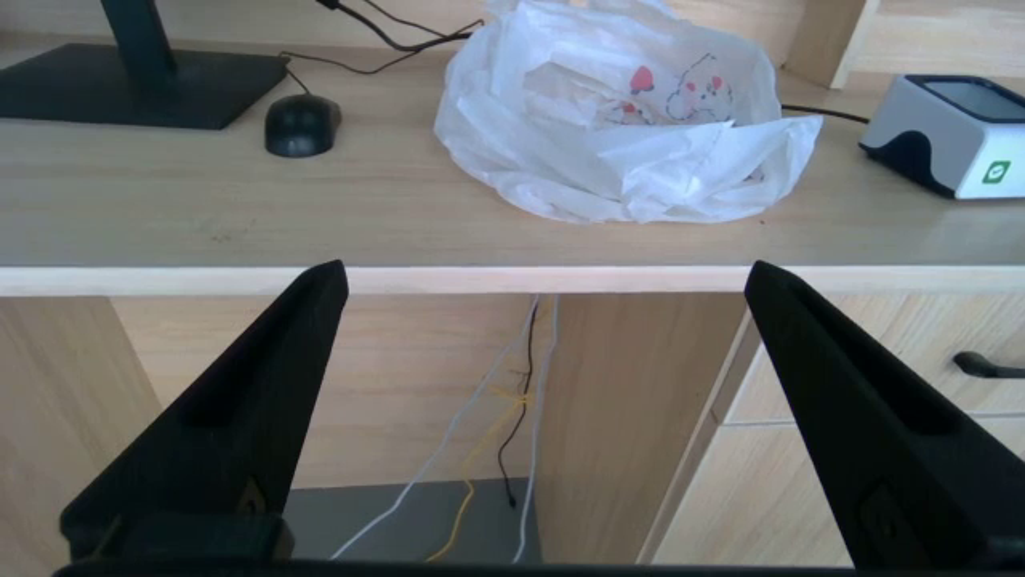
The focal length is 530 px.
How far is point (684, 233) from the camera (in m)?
0.334
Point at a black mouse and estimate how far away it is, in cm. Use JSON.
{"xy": [305, 117], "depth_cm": 40.1}
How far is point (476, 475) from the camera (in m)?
1.183
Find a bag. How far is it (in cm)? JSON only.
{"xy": [660, 145], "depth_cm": 24.1}
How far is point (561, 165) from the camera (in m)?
0.318
